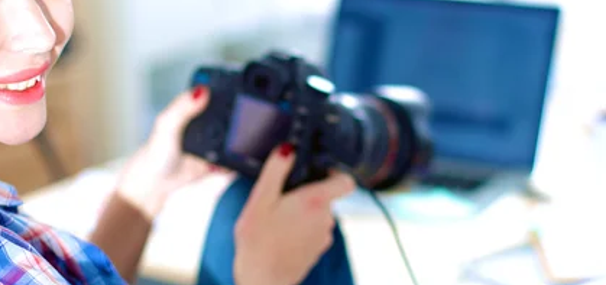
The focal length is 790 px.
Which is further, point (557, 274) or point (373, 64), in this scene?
point (373, 64)

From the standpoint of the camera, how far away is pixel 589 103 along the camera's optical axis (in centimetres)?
148

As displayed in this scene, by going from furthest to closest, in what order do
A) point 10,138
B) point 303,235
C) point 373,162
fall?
point 373,162 → point 303,235 → point 10,138

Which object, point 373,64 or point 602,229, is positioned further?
point 373,64

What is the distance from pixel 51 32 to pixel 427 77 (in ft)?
2.51

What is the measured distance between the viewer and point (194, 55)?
2.42m

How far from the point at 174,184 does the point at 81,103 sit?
1642mm

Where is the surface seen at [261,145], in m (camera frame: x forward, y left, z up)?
(0.87, 0.05, 0.00)

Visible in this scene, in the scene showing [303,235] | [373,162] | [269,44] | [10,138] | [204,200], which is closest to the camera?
[10,138]

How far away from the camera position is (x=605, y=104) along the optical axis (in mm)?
1219

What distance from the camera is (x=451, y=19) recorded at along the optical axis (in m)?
1.24

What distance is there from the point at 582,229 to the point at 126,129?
1860 millimetres

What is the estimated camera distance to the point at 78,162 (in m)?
2.55

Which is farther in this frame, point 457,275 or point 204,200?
point 204,200

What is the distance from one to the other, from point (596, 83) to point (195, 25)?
1.22 m

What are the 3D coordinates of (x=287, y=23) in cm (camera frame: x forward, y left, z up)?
(222, 4, 33)

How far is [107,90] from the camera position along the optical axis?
2568mm

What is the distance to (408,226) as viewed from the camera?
110 centimetres

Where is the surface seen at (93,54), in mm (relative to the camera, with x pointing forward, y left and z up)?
(2515, 662, 279)

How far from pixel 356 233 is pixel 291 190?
0.92 ft

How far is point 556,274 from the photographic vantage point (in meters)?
0.87

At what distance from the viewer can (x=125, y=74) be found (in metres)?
2.54

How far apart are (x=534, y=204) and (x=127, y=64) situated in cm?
167
